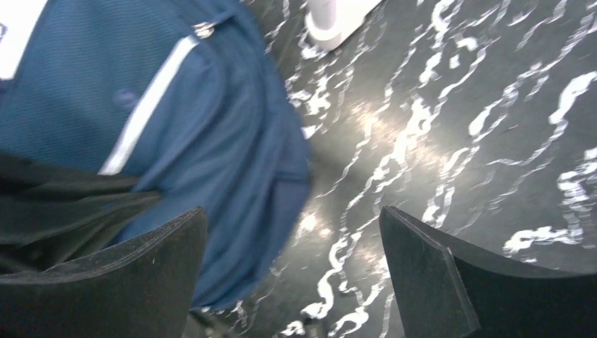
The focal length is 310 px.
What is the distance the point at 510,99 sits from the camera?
0.29 meters

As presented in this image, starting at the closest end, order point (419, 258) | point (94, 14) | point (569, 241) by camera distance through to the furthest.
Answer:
point (419, 258) → point (94, 14) → point (569, 241)

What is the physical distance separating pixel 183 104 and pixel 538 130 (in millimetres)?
323

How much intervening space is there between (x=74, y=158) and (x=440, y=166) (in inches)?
12.61

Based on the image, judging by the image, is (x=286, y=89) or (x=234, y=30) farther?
(x=286, y=89)

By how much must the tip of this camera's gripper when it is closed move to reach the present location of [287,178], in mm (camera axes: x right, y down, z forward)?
(-3, -12, 131)

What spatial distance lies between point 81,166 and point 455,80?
0.34 meters

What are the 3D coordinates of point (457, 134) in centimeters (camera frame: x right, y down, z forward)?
(15.8, -3.7, 30.3)

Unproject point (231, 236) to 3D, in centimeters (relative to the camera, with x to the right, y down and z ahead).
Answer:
(-5.5, 5.2, 24.9)

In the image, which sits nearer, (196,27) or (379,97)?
(196,27)

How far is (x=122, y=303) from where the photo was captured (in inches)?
2.94

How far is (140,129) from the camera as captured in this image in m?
0.22

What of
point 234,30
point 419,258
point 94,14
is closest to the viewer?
point 419,258

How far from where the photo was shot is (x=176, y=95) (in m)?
0.21

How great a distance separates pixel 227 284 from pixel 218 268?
0.078ft

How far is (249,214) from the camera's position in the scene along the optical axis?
0.823 ft

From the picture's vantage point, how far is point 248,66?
24.1 centimetres

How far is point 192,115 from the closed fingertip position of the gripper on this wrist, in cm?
11.2

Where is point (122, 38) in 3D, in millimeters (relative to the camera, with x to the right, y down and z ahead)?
(-123, -93, 210)

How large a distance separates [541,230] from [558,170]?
0.06m

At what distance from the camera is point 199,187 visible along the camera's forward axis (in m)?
0.23

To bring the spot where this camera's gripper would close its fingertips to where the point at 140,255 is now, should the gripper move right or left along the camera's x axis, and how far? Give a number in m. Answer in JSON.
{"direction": "left", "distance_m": 0.037}

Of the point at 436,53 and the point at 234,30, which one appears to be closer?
the point at 234,30

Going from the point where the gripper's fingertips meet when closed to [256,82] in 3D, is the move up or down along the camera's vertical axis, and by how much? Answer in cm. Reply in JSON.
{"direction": "up", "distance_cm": 8.9}

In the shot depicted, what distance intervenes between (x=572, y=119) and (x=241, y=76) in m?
0.31

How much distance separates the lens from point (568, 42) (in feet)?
0.93

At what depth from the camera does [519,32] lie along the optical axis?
287mm
